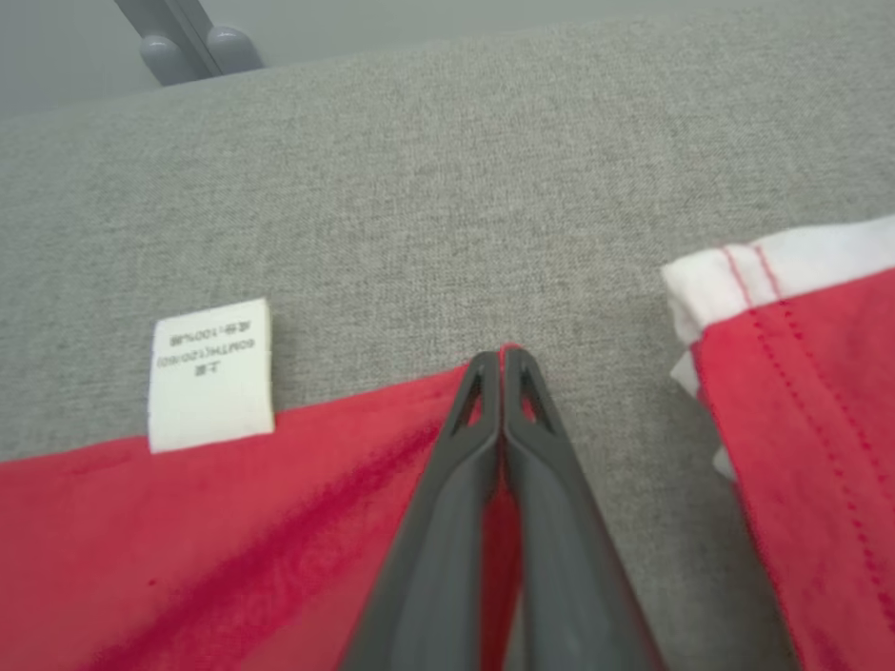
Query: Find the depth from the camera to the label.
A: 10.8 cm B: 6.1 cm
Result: A: 10.8 cm
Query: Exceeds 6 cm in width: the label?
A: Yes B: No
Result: B: No
